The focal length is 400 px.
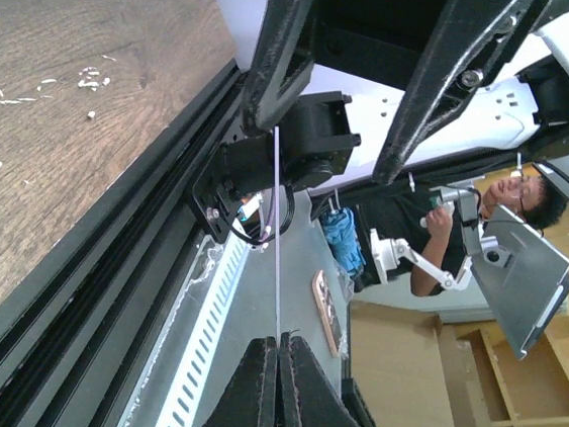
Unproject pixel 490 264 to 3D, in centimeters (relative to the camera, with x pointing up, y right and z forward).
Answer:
(-11.5, 46.6, 90.0)

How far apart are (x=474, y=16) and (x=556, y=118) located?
374 mm

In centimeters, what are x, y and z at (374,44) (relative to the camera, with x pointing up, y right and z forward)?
(6.8, 3.6, 15.9)

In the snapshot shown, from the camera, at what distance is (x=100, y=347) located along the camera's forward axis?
9.42 inches

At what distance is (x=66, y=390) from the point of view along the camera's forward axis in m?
0.21

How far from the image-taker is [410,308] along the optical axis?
3.16 meters

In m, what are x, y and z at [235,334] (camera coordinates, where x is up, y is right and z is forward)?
(-0.122, -0.049, 0.400)

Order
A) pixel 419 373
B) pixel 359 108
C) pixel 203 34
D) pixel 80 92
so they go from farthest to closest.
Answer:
pixel 419 373
pixel 203 34
pixel 359 108
pixel 80 92

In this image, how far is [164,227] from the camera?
1.089 ft

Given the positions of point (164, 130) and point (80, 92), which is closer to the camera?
point (80, 92)

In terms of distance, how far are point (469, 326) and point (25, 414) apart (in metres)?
3.54

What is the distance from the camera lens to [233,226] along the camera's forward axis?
447 mm

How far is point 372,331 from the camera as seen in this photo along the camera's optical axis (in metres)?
3.10

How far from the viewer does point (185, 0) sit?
1.595ft

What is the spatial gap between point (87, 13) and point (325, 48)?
237 mm

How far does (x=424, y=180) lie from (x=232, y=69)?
40.0cm

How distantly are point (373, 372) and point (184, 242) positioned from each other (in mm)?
2859

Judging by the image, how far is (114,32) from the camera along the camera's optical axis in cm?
33.5

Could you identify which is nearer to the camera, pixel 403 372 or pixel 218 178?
pixel 218 178

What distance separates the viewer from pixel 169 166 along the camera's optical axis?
1.198 ft

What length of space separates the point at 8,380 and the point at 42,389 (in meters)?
0.02

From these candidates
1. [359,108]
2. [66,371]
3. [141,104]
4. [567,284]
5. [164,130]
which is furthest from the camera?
[567,284]

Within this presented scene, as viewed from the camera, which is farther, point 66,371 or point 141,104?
point 141,104
